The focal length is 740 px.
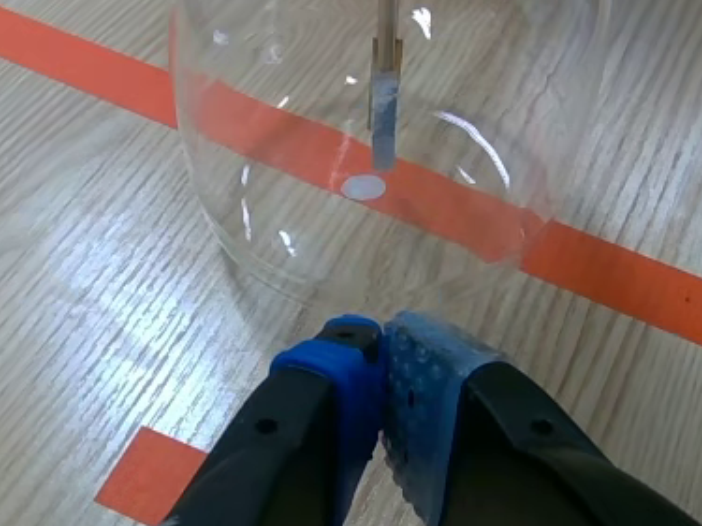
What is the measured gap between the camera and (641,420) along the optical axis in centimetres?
16.7

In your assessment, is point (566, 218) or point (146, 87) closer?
point (566, 218)

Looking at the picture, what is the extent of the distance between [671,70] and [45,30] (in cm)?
19.9

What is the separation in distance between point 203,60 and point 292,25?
0.105ft

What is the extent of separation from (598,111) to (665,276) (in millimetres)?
60

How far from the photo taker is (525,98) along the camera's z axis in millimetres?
228

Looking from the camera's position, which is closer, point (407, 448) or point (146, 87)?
point (407, 448)

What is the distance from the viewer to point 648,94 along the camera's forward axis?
0.229 metres

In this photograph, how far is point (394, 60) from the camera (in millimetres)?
162

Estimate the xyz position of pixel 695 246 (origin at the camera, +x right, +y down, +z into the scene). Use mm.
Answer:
(90, -4, 196)

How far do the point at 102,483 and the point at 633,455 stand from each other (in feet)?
0.387

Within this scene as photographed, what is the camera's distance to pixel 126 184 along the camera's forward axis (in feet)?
0.672

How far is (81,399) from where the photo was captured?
168mm

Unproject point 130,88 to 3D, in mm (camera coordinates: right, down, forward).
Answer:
(-68, -53, 226)

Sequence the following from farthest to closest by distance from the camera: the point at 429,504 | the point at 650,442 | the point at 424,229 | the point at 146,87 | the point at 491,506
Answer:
the point at 146,87
the point at 424,229
the point at 650,442
the point at 429,504
the point at 491,506

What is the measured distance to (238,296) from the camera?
0.606 ft

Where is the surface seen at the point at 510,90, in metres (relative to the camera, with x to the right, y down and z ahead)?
(0.048, -0.052, 0.229)

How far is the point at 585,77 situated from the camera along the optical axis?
0.232 metres

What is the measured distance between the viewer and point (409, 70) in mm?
233

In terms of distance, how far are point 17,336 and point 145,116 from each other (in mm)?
78

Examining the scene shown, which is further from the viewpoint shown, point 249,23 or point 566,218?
point 249,23

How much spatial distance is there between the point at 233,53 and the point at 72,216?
74 millimetres

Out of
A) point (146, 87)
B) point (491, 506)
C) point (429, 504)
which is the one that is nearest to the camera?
point (491, 506)
